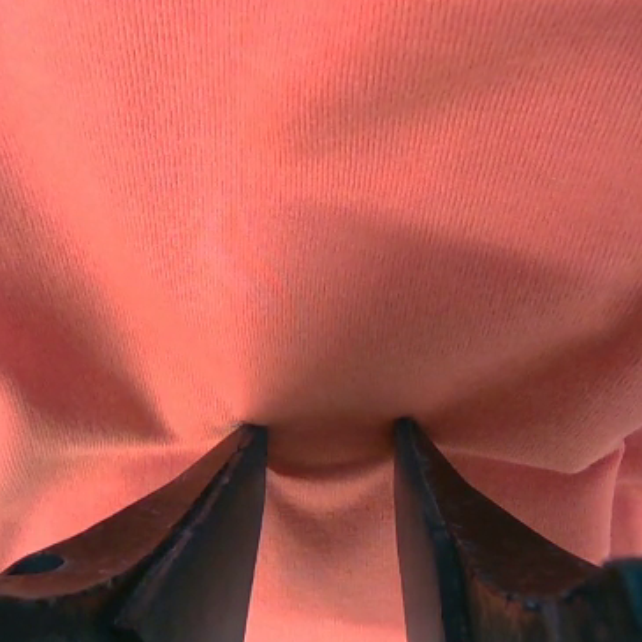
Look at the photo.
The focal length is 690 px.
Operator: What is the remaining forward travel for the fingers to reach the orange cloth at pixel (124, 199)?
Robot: 8 millimeters
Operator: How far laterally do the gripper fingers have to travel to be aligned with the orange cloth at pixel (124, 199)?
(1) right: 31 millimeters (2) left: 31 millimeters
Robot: (2)
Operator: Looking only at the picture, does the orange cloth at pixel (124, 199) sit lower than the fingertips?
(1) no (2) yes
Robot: (1)
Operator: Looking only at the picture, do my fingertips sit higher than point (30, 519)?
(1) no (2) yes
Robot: (2)
